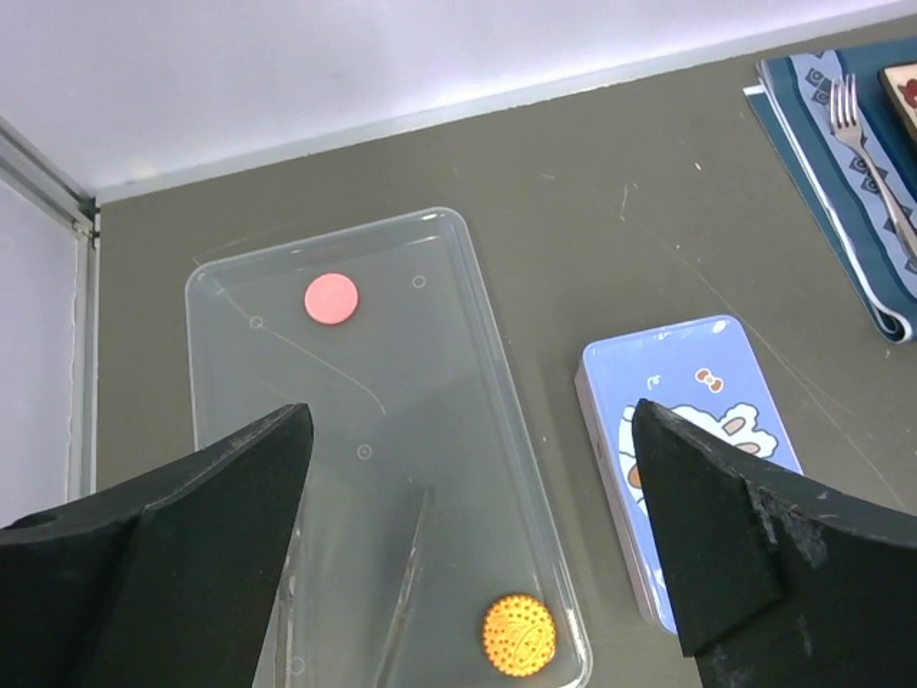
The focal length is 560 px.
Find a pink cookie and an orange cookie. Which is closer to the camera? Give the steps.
Pink cookie: at (331, 298), depth ≈ 47.4 cm
Orange cookie: at (517, 635), depth ≈ 36.3 cm
Comparison: 36.3 < 47.4
Closer to the camera: orange cookie
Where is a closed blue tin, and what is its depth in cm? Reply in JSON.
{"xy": [659, 366], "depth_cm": 38.7}
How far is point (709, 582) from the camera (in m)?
0.101
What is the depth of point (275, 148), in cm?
55.8
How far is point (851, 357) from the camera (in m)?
0.432
